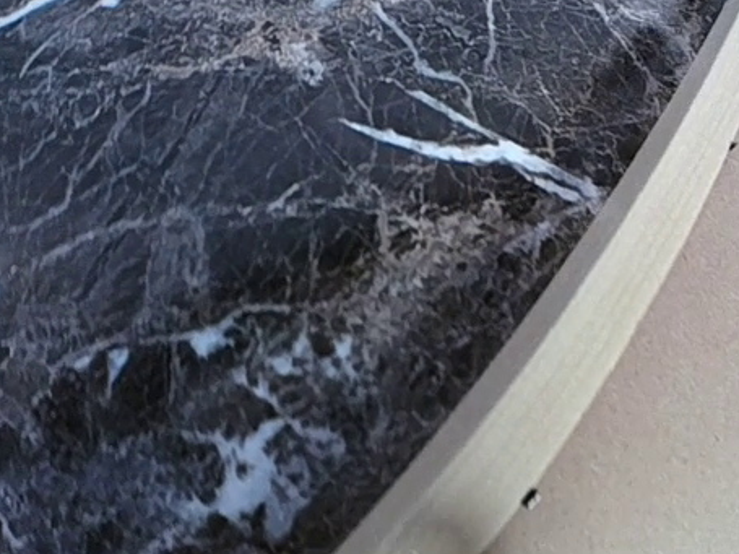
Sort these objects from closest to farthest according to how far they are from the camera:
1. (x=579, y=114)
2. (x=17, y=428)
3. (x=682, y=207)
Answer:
(x=17, y=428) → (x=682, y=207) → (x=579, y=114)

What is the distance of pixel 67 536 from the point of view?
108 millimetres

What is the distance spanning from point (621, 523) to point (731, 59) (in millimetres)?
156

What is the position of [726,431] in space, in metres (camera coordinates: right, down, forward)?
(0.110, 0.044, 0.142)

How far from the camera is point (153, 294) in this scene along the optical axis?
0.416 feet

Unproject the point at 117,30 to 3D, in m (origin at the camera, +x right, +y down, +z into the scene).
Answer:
(-0.073, -0.074, 0.143)

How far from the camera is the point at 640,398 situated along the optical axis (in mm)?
140

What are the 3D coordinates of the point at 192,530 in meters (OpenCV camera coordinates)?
(-0.041, 0.058, 0.115)

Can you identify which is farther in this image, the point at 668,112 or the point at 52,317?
the point at 668,112

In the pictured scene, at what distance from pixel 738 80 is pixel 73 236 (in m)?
0.210

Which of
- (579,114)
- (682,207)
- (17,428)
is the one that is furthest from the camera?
(579,114)

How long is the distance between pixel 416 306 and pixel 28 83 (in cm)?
12.7

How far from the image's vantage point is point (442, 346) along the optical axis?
0.137 metres

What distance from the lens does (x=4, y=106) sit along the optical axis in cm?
13.1

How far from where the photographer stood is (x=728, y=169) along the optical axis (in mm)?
168

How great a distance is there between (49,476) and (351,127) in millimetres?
118

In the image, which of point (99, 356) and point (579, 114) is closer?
point (99, 356)

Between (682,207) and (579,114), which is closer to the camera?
(682,207)

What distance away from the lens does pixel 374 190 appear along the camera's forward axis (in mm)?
144

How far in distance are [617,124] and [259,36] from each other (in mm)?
116

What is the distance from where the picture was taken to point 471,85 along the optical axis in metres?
0.159

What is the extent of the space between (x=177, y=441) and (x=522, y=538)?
87mm

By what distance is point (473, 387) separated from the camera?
0.136m
